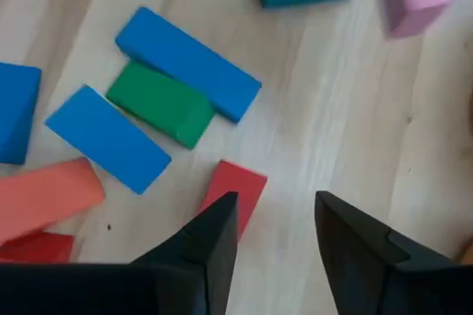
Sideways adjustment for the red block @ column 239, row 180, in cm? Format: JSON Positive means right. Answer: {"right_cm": -1.6}
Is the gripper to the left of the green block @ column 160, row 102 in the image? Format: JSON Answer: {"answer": false}
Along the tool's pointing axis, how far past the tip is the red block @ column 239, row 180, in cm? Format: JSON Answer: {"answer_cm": 5.6}
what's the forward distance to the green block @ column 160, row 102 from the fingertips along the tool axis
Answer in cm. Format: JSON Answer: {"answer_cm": 7.8}
